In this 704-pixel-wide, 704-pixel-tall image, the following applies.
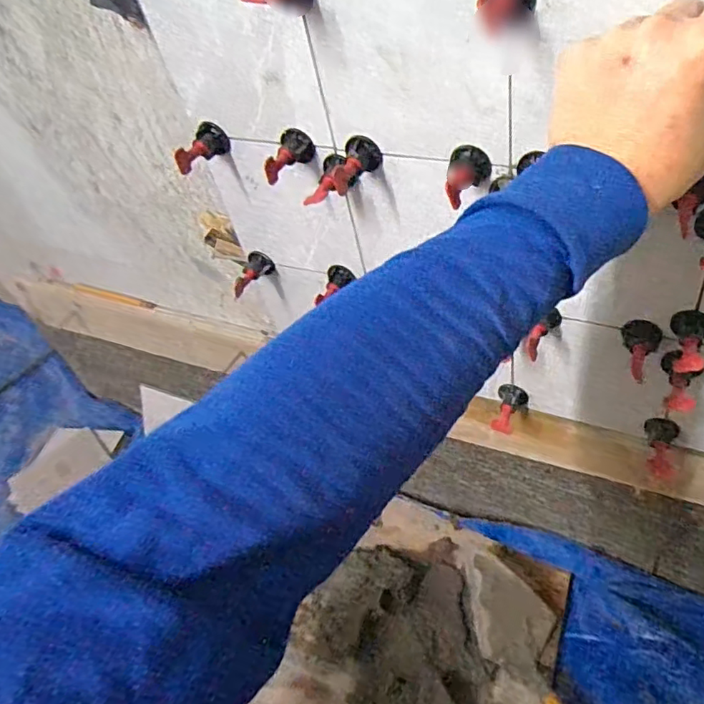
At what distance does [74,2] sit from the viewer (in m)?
0.495

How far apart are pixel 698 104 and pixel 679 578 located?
2.358 ft

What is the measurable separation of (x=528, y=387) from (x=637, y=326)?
6.17 inches

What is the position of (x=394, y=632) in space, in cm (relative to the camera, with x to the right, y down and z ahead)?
(6.9, 37.7, 82.6)

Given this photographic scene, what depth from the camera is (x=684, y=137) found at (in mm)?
235

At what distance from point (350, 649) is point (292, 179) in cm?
66.2

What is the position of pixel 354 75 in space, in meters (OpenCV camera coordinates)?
(0.003, -0.210, 0.394)

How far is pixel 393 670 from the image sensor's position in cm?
80.2

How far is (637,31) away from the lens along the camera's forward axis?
0.233 metres

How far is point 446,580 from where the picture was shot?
2.820 ft

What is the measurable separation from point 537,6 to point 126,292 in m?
0.736

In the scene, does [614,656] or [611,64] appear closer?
[611,64]

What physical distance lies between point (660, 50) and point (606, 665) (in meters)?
0.813

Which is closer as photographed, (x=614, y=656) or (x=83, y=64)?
(x=83, y=64)

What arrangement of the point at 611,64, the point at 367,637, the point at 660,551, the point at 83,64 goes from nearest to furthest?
the point at 611,64, the point at 83,64, the point at 660,551, the point at 367,637

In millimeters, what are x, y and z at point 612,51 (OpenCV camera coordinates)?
(129, -150, 241)

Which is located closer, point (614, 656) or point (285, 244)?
point (285, 244)

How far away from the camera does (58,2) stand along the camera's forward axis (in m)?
0.508

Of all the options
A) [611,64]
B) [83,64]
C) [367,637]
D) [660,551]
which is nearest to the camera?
[611,64]

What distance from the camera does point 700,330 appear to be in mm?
409

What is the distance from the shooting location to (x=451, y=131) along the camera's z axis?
38.7cm

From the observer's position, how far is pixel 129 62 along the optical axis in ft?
1.715

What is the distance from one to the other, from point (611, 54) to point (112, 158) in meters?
0.585
